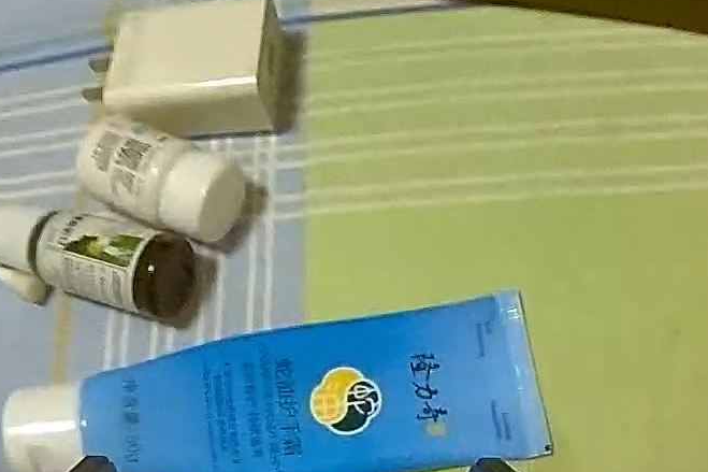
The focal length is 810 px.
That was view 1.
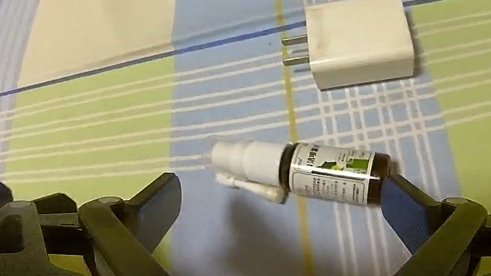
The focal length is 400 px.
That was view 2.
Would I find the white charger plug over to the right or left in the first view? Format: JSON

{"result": "left"}

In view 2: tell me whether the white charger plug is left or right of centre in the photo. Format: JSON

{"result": "right"}

